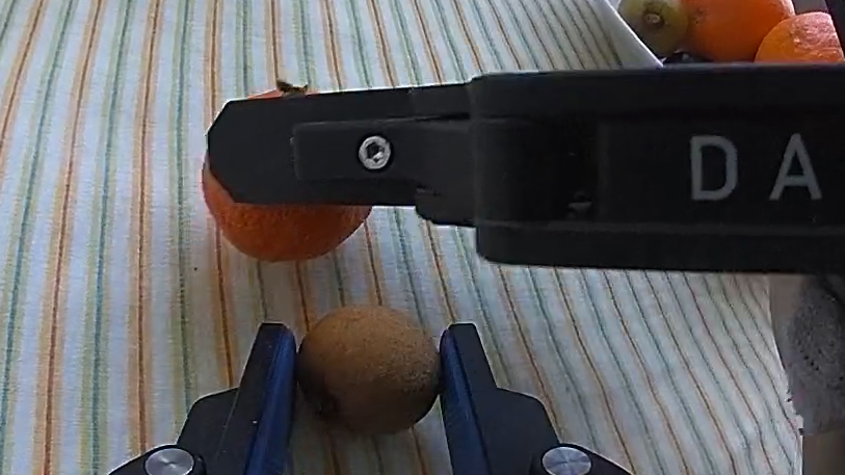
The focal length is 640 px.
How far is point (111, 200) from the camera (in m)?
0.141
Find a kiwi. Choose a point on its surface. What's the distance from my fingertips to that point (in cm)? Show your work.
Where the fingertips would meet: at (367, 345), depth ≈ 13.1 cm
Kiwi: at (368, 379), depth ≈ 11.4 cm
Ahead = object depth − fingertip depth = 11.4 − 13.1 = -1.7 cm
Right of the fingertips ≈ 0.0 cm
Down from the fingertips ≈ 0.2 cm
Distance = √(ahead² + right² + down²) = √((-1.7)² + 0.0² + 0.2²) = 1.7 cm
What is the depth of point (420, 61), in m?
0.215
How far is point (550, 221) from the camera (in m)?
0.055
